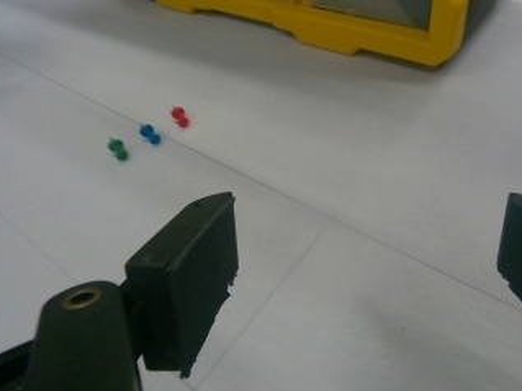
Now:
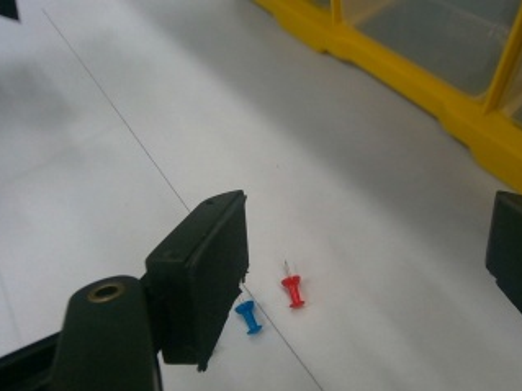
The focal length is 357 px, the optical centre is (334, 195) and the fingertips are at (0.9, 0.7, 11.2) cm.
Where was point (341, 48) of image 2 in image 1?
[203, 2]
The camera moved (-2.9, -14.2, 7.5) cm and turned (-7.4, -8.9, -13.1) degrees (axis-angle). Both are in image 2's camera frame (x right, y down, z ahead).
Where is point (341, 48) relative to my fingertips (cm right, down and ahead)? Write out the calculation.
In image 1: (203, 2)
Lens distortion: small
Without the rotation = (203, 2) rotated by (7.4, 8.9, 13.1) degrees = (308, -74)
Shift in y = -74 − 48 = -122 px
Pixels from centre = -74 − 195 = -269 px
Depth = (focal length × move down − pixels from centre × move ahead) / shift = (357 × (-14.2) − (-269) × 7.5) / (-122) = (-5069.4 − (-2017.5)) / (-122) = -3051.9 / (-122) = 25.0 cm
Right of the camera = (x − centre x) × depth / focal length = (341 − 334) × 25.0 / 357 = 0.5 cm
Down from the camera = (y − centre y) × depth / focal length = (48 − 195) × 25.0 / 357 = -10.3 cm
From the fingertips = (right, down, depth) − fingertips = (0.5, -10.3, 25.0) − (0.9, 0.7, 11.2) = (-0.4, -11.0, 13.8) cm
Would the fingertips close on that exact spot? no
